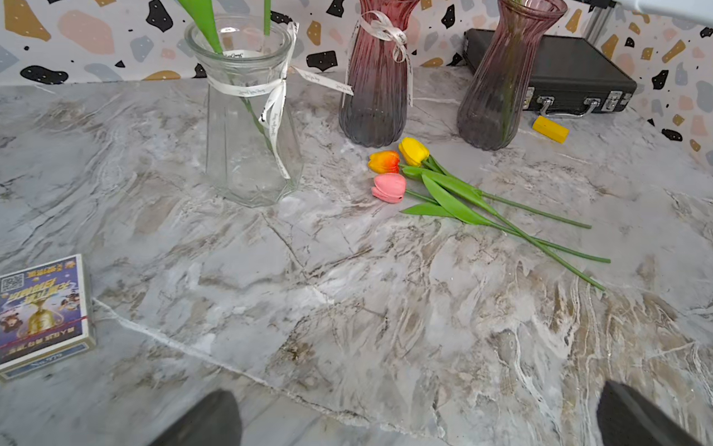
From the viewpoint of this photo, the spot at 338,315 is 394 millimeters away.
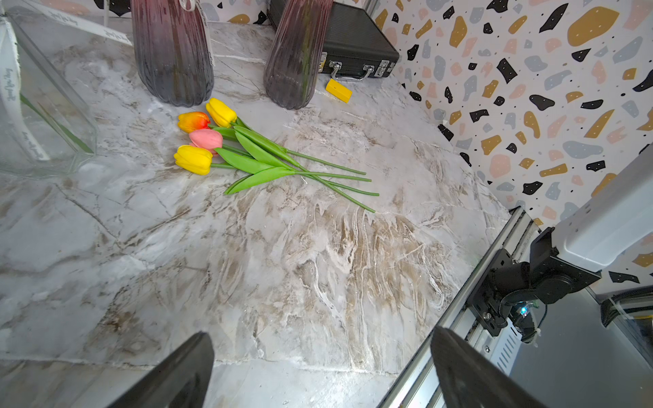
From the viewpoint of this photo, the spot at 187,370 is 77 millimeters away.
